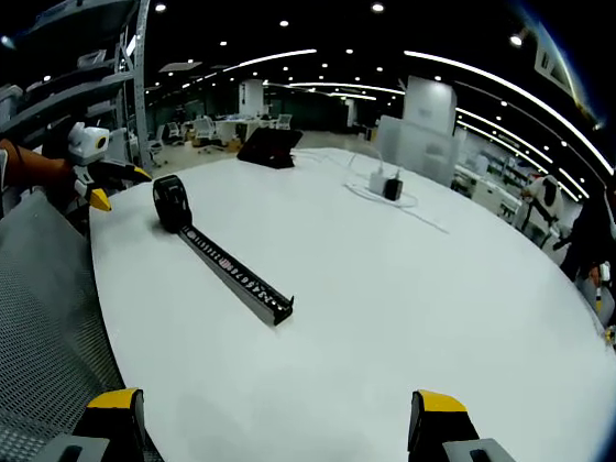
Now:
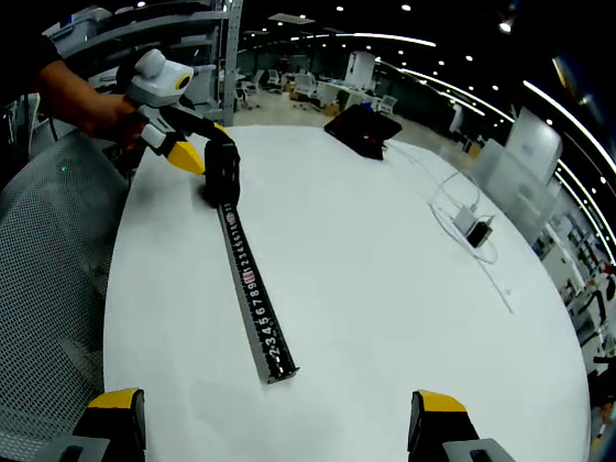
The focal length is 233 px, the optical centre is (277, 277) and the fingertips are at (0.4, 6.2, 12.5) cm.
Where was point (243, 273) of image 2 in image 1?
[220, 263]
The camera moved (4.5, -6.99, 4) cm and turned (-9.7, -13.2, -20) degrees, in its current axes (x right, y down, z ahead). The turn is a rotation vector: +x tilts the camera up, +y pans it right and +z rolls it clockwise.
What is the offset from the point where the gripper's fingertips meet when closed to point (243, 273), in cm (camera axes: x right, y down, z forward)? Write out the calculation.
Match in image 1: (220, 263)
Lens distortion: small
With the camera's turn undone = (220, 263) rotated by (9.7, 13.2, 20) degrees = (288, 214)
Disparity in y = 214 − 273 = -59 px
Pixels from centre = 214 − 277 = -63 px
Depth = (focal length × move down − pixels from centre × move ahead) ÷ disparity = (233 × (-6.99) − (-63) × 4) ÷ (-59) = (-1628.67 − (-252)) ÷ (-59) = -1376.67 ÷ (-59) = 23.3 cm
Right of the camera = (x − centre x) × depth ÷ focal length = (243 − 277) × 23.3 ÷ 233 = -3.4 cm
Down from the camera = (y − centre y) × depth ÷ focal length = (273 − 277) × 23.3 ÷ 233 = -0.4 cm
Offset = (right, down, depth) − fingertips = (-3.4, -0.4, 23.3) − (0.4, 6.2, 12.5) = (-3.8, -6.6, 10.8) cm
Between the fingers? no
